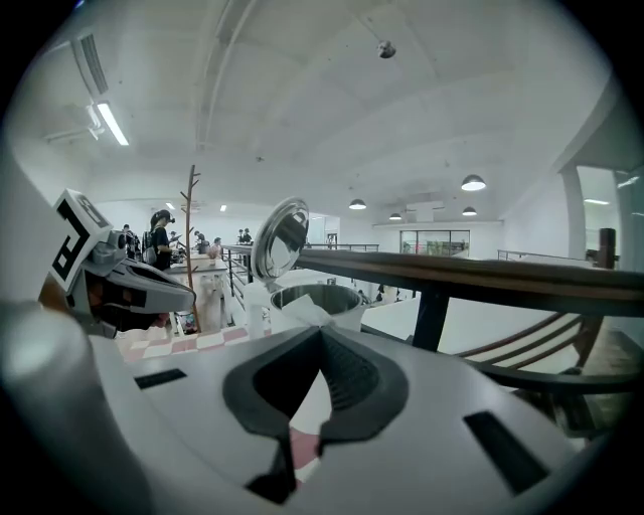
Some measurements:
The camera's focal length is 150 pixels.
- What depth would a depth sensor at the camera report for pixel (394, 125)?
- 241cm
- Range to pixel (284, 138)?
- 302cm
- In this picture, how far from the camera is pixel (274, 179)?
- 408cm
